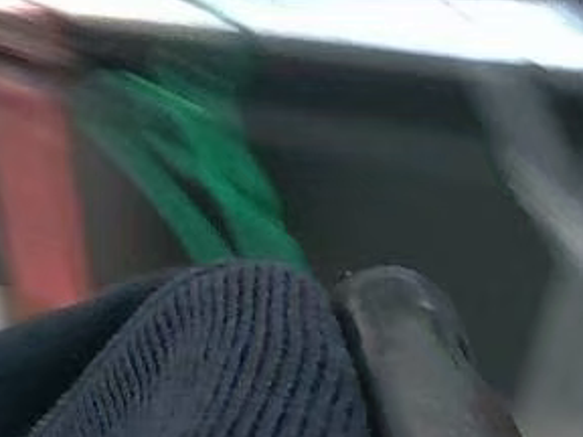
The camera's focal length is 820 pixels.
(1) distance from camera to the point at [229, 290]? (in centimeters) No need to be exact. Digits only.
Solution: 8
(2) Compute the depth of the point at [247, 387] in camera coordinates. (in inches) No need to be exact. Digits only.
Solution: 3
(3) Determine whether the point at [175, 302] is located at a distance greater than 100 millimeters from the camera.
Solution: nope
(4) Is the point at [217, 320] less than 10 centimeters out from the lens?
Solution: yep
